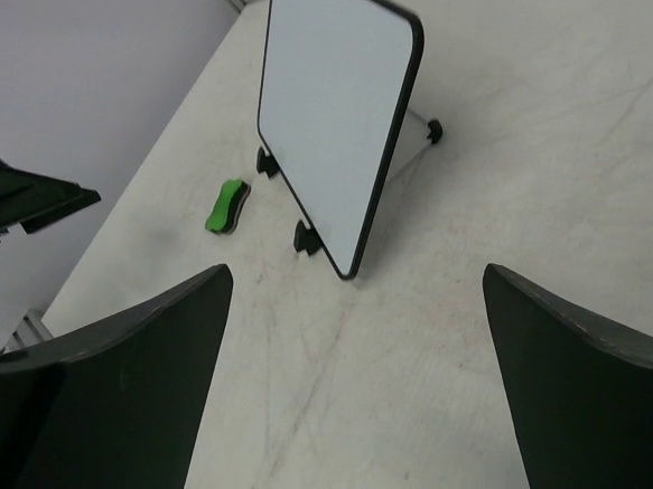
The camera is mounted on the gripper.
lateral offset of the green eraser seen at 235,191 from the gripper fingers, in centimeters?
15.0 centimeters to the left.

do i go right to grab the whiteboard seen at 344,49? Reply YES or NO.
NO.

how far in front of the tool tip is the whiteboard seen at 344,49, along the approach
Give it in centimeters.
About 23.3 centimeters.

